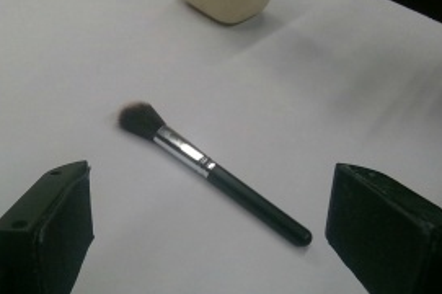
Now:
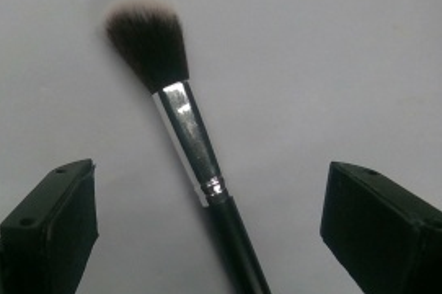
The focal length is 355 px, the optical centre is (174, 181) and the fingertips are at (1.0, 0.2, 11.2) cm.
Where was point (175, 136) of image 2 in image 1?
[176, 152]
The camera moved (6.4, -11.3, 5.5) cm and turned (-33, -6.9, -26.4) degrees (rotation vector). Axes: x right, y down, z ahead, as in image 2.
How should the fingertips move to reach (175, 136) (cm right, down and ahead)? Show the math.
In image 1: (176, 152)
Lens distortion: small
Corrected for the turn = (176, 152) rotated by (33, 6.9, 26.4) degrees = (297, -69)
Shift in y = -69 - 136 = -205 px
Pixels from centre = -69 - 181 = -250 px
Depth = (focal length * move down - pixels from centre * move ahead) / shift = (355 * (-11.3) - (-250) * 5.5) / (-205) = (-4011.5 - (-1375)) / (-205) = -2636.5 / (-205) = 12.9 cm
Right of the camera = (x - centre x) * depth / focal length = (175 - 174) * 12.9 / 355 = 0.0 cm
Down from the camera = (y - centre y) * depth / focal length = (136 - 181) * 12.9 / 355 = -1.6 cm
Offset = (right, down, depth) - fingertips = (0.0, -1.6, 12.9) - (1.0, 0.2, 11.2) = (-1.0, -1.8, 1.7) cm
Would the fingertips close on that exact spot? no
